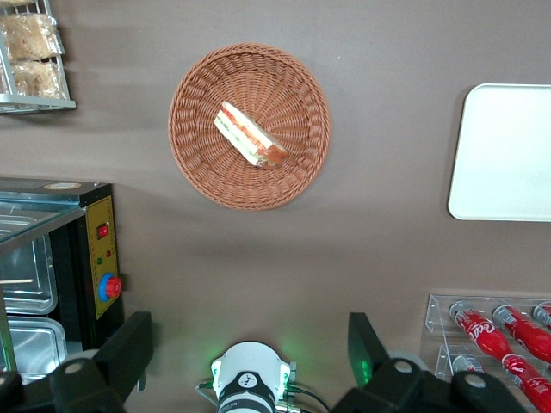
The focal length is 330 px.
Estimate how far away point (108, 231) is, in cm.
67.3
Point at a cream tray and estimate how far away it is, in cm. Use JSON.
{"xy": [508, 155], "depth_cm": 65.5}
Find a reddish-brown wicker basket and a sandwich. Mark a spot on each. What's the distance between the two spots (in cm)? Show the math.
Reddish-brown wicker basket: pixel (199, 172), depth ≈ 64.6 cm
Sandwich: pixel (250, 134), depth ≈ 55.7 cm
Gap in the image plane ≈ 11.9 cm
Depth gap = 64.6 - 55.7 = 8.9 cm
Straight-line distance = √(gap in the image plane² + depth gap²) = √(11.9² + 8.9²) = 14.9 cm
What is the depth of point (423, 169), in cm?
66.9
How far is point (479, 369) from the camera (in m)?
0.719
